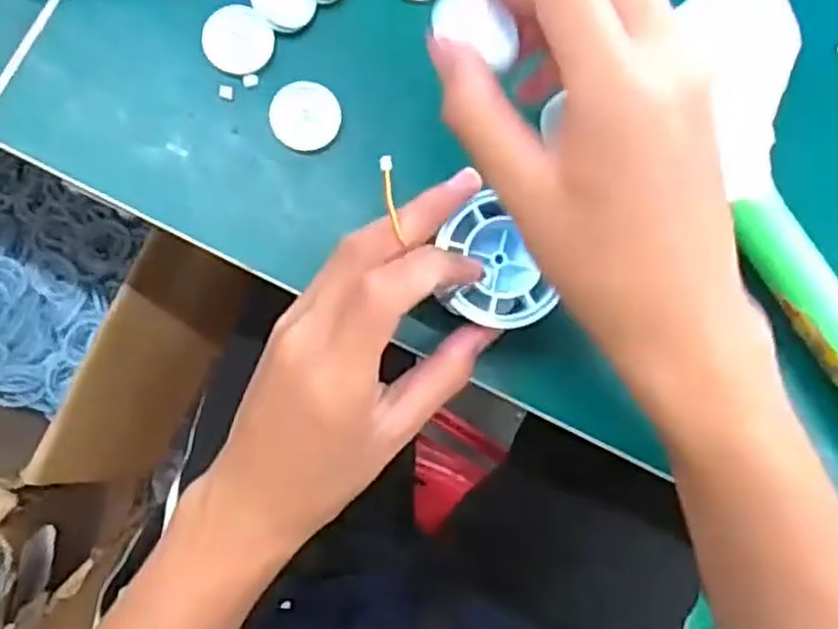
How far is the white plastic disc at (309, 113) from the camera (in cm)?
34.9
